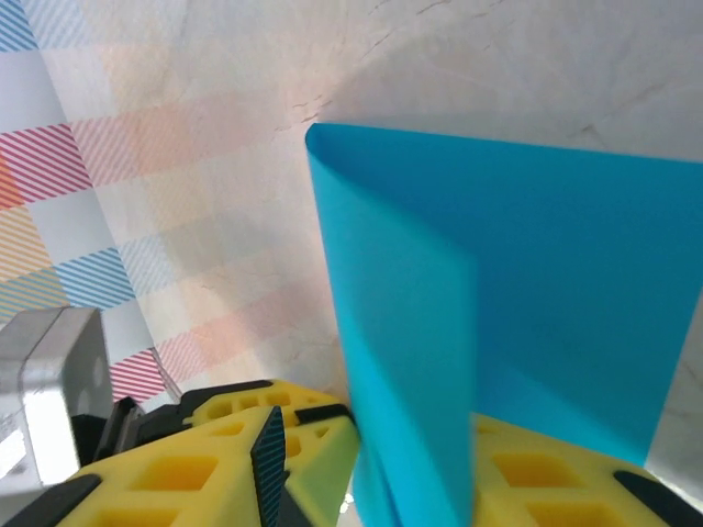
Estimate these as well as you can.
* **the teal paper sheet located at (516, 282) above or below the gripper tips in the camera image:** above
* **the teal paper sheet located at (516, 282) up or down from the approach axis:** up
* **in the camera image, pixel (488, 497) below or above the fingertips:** below
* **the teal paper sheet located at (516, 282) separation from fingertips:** 1.8 in
